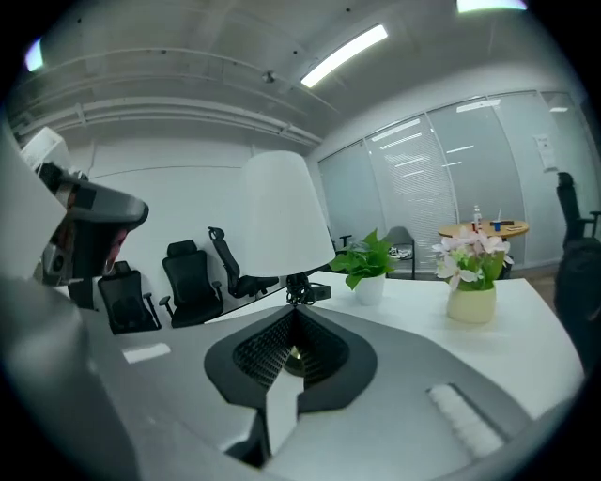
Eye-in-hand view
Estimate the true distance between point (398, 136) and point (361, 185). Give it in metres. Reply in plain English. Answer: That's roughly 0.96m.
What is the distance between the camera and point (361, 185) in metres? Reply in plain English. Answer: I'd say 2.18m.
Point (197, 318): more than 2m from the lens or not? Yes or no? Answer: No.
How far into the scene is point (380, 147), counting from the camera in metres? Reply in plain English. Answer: Close to 1.79m.
